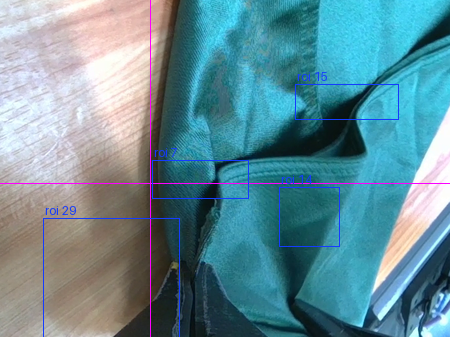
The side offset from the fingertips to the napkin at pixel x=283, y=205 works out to 41 mm to the right.
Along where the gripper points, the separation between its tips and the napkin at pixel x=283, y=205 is 52 mm.
